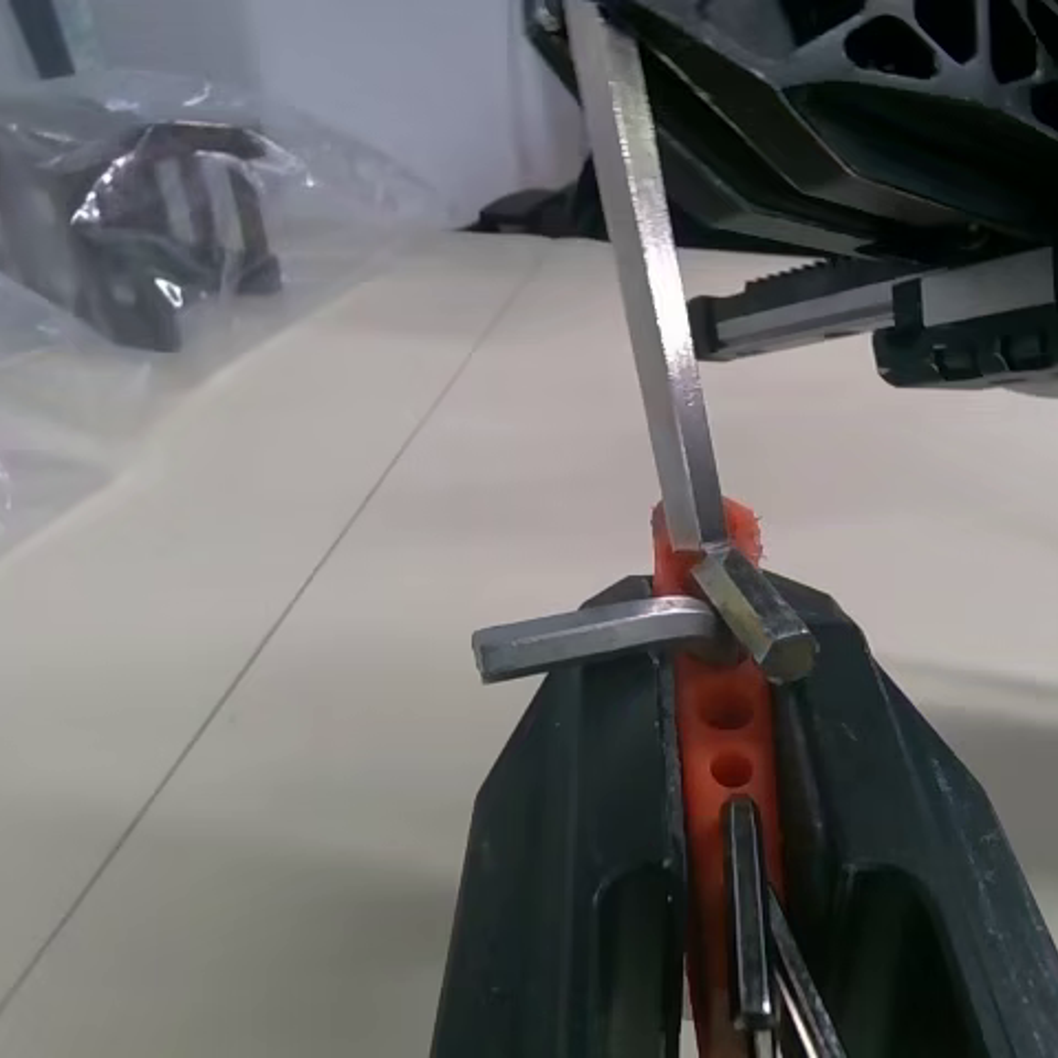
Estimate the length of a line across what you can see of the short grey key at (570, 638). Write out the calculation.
True size ≈ 2.0 cm
Endpoints: (476, 658), (710, 611)
Apparent size = sqrt((710 - 476)^2 + (658 - 611)^2) = 239 px
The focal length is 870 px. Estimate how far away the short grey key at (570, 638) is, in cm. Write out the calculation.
Depth = focal length * true size / apparent size = 870 * 2.0 / 239 = 7.3 cm
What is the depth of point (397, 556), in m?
0.325
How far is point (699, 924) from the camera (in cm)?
6.5
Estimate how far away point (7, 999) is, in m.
0.188
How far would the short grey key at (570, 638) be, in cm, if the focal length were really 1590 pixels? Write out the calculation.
Depth = focal length * true size / apparent size = 1590 * 2.0 / 239 = 13.3 cm
